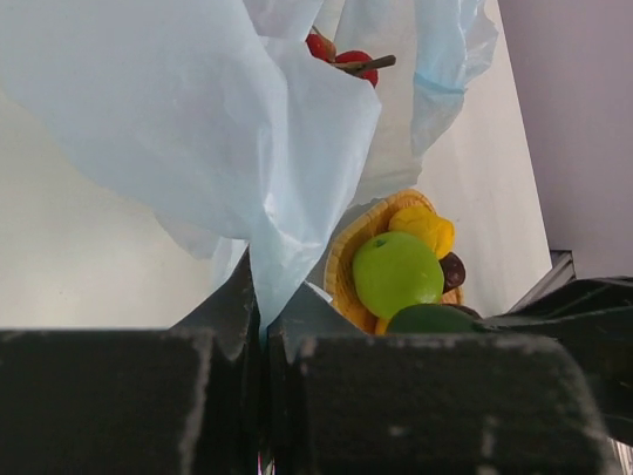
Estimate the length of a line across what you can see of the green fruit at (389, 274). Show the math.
Real span ≈ 7.6 cm
Edges: (356, 286), (436, 258)
Span in the image = sqrt((436 - 356)^2 + (286 - 258)^2) = 85 px
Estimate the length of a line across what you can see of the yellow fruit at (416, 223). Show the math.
Real span ≈ 6.3 cm
Edges: (396, 212), (453, 244)
Span in the image = sqrt((453 - 396)^2 + (244 - 212)^2) = 65 px
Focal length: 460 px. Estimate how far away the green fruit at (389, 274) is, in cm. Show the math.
Depth = focal length * real span / span in the image = 460 * 7.6 / 85 = 41.1 cm
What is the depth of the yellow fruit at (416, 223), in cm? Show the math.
Depth = focal length * real span / span in the image = 460 * 6.3 / 65 = 44.6 cm
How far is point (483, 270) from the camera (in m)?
0.629
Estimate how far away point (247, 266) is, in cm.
11.9
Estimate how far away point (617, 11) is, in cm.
69.5
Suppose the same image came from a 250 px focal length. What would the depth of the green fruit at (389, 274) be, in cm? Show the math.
Depth = focal length * real span / span in the image = 250 * 7.6 / 85 = 22.4 cm
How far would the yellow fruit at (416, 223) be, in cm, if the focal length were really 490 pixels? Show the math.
Depth = focal length * real span / span in the image = 490 * 6.3 / 65 = 47.5 cm
